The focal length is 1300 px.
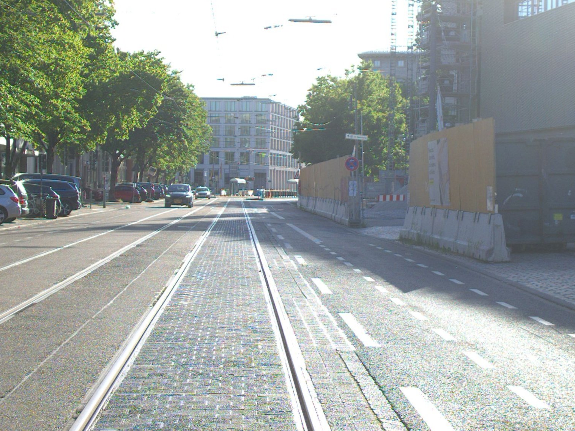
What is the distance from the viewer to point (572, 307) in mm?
17912

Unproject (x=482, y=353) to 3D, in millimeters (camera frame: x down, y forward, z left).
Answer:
(1286, 12171, -1825)

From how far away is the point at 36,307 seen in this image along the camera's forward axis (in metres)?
15.3

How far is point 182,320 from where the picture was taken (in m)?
14.3

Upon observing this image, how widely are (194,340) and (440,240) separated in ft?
76.3

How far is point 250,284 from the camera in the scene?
1934cm

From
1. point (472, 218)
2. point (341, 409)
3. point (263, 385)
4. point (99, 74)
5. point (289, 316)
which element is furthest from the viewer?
point (99, 74)

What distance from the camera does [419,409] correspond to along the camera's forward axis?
8.90 meters

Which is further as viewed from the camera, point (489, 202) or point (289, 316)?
point (489, 202)

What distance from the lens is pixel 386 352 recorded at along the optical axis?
39.1 feet

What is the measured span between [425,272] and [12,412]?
610 inches

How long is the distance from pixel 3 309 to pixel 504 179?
1453 centimetres

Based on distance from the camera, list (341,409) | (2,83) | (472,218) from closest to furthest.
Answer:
(341,409) < (472,218) < (2,83)

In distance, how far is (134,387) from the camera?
383 inches

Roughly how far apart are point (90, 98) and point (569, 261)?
42281 mm

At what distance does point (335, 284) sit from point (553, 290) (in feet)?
11.3

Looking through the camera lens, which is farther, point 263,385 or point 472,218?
point 472,218

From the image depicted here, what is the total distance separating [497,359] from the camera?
38.7 feet

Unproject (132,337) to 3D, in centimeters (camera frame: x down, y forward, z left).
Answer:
(118, 1268, 151)

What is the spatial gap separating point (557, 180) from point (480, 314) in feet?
48.4

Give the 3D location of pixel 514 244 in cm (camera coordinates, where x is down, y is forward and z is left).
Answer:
(59, 2709, -472)

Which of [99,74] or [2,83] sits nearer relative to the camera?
[2,83]

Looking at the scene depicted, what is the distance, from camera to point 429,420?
8618mm
